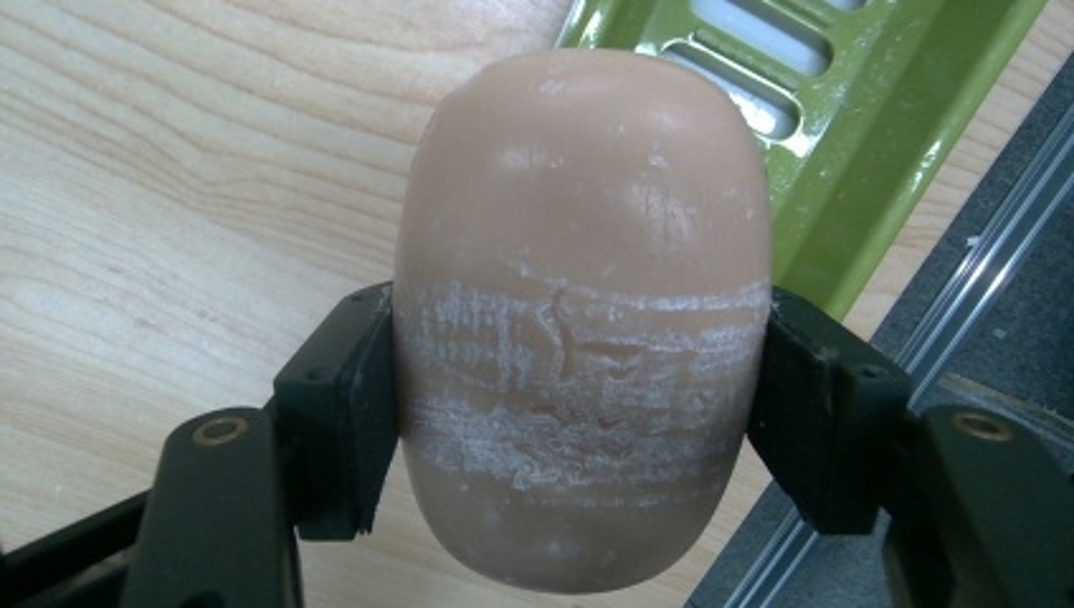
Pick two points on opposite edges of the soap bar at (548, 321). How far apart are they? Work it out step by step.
Physical size ≈ 5.2 cm
Edge pixels: (393, 321), (763, 321)
Size in pixels = 763 − 393 = 370 px
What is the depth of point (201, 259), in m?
0.16
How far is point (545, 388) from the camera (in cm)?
7.2
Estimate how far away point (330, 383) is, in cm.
6.5
